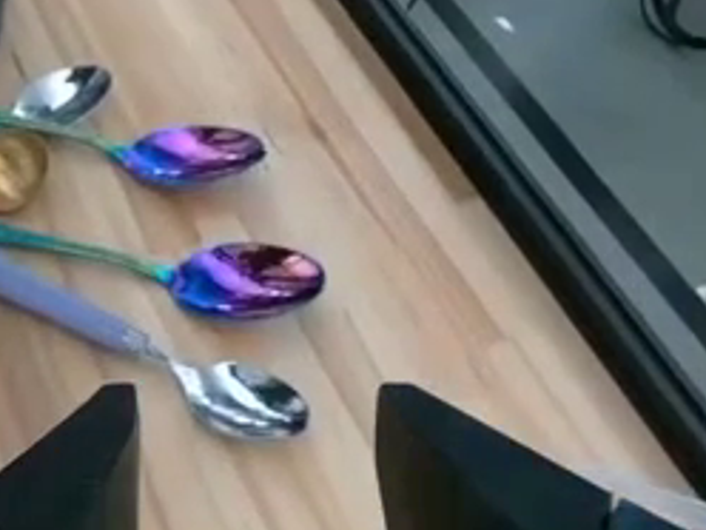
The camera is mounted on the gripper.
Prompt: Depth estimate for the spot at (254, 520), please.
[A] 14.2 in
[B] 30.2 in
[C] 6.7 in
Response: A

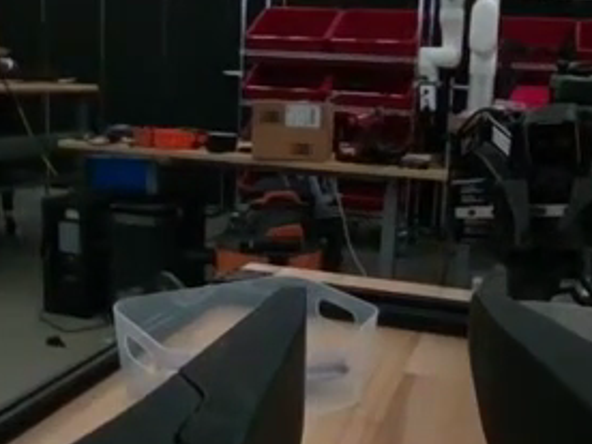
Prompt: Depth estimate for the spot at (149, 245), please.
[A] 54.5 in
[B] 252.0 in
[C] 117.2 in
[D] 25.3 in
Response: C

